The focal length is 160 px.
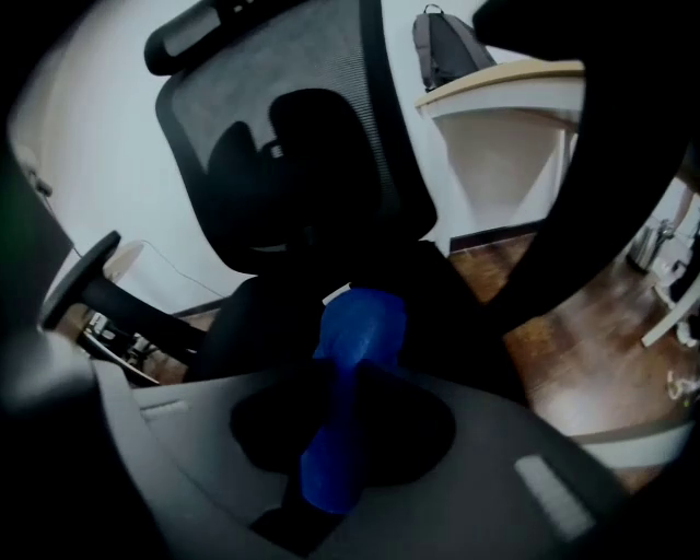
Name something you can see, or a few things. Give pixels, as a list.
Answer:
- mesh backrest (312, 60)
- seat (448, 296)
- cloth (356, 340)

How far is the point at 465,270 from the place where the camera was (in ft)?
1.99

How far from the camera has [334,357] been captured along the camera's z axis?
0.10 meters

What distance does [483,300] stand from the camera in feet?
1.69

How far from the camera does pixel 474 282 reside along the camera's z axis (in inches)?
22.32

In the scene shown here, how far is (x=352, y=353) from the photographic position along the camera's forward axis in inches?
3.94
